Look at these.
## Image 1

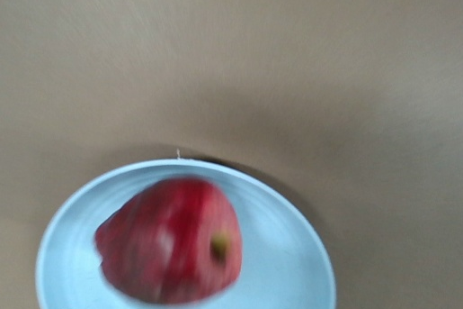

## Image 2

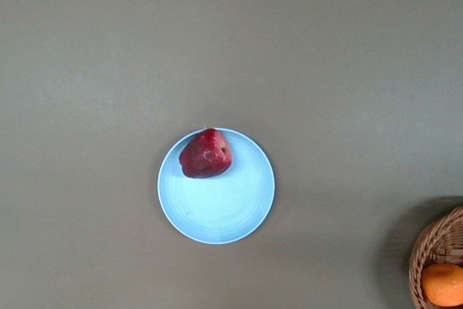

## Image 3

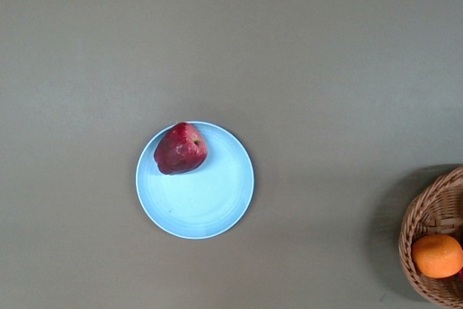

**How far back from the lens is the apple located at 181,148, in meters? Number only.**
0.52

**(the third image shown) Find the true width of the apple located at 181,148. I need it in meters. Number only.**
0.08

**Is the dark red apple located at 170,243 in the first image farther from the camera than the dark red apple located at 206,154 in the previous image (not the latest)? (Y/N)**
N.

